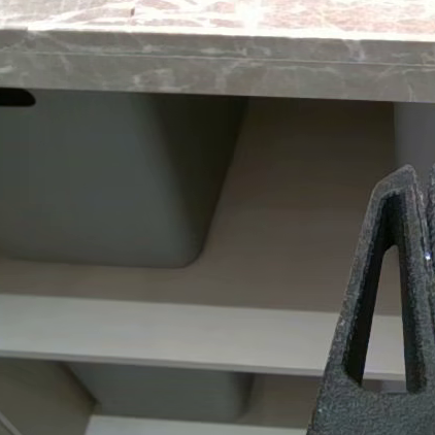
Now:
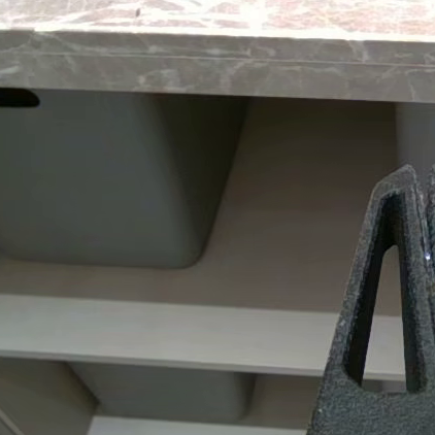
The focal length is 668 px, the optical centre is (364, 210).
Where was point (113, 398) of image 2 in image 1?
[111, 398]
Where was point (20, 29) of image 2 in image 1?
[13, 28]
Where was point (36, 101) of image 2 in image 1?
[32, 100]
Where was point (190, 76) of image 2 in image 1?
[185, 76]
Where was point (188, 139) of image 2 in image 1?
[185, 138]
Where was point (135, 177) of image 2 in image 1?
[132, 177]
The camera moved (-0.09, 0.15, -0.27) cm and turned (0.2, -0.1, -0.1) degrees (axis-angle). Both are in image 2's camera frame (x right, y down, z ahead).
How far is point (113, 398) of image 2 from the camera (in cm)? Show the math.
Same point in image 1: (111, 398)
Lens distortion: small
Without the rotation = (111, 398) rotated by (-0.2, 0.1, 0.1) degrees = (112, 400)
Shift in y = 400 - 398 = 2 px, too small to triangulate
Depth by eye ~ 97.9 cm
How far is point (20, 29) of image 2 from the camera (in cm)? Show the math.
Same point in image 1: (13, 28)
Lens distortion: small
Without the rotation = (13, 28) rotated by (-0.2, 0.1, 0.1) degrees = (15, 30)
Shift in x = 15 - 20 = -5 px, too small to triangulate
Depth by eye ~ 31.4 cm
